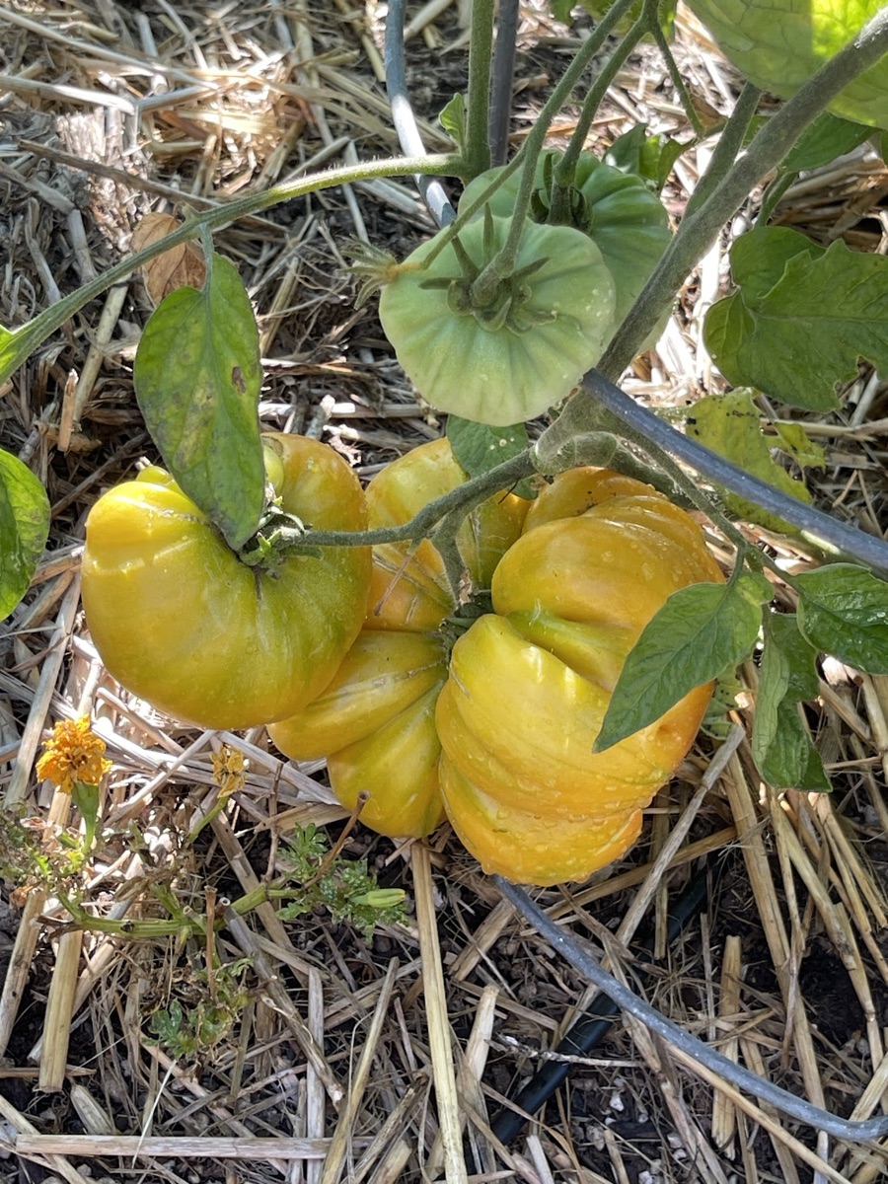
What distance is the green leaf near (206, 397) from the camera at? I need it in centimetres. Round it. Depth: 45 cm.
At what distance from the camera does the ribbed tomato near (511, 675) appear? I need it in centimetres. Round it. 53 cm.
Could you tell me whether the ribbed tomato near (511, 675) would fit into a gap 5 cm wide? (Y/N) N
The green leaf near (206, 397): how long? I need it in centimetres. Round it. 8 cm, roughly.
